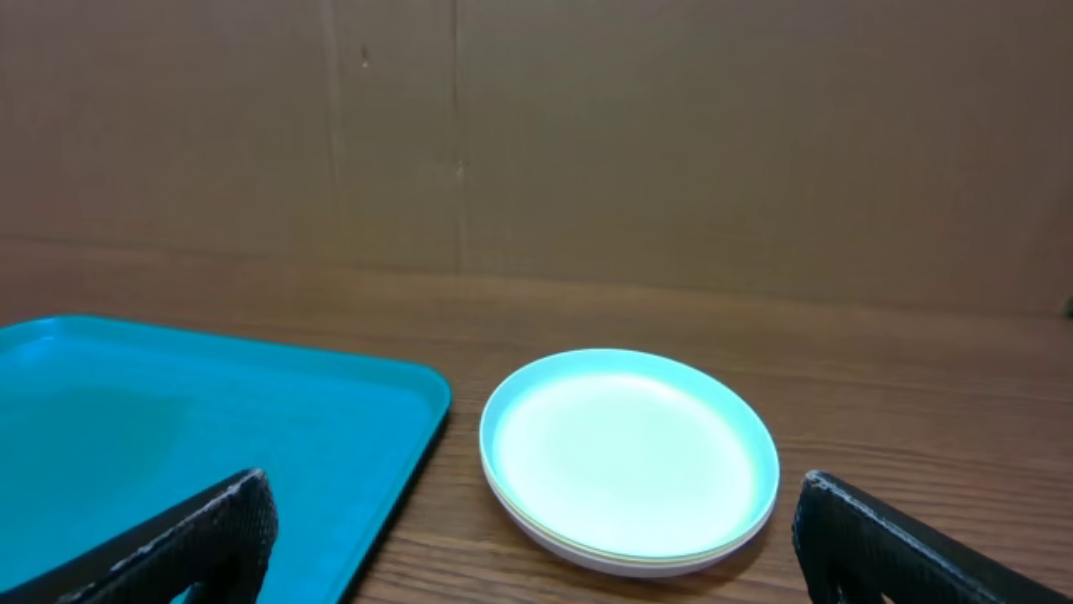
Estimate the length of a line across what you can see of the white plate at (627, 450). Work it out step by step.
True size ≈ 17.9 cm
Edge pixels: (481, 437), (776, 479)
Apparent size = √((776 - 481)² + (479 - 437)²) = 298 px
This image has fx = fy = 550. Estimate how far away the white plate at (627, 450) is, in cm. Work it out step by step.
Depth = focal length · true size / apparent size = 550 · 17.9 / 298 = 33.0 cm
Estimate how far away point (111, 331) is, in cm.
47.7
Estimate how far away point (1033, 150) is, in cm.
51.3
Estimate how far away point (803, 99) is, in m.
0.53
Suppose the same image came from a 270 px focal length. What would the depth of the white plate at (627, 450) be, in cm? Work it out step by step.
Depth = focal length · true size / apparent size = 270 · 17.9 / 298 = 16.2 cm
